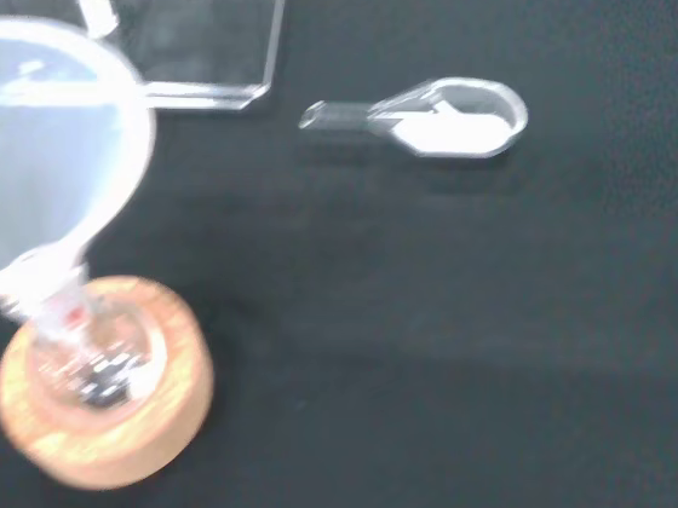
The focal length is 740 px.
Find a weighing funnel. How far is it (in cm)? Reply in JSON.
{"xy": [448, 120], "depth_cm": 36.6}
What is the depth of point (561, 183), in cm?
35.4
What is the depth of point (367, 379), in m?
0.31
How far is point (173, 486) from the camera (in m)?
0.29
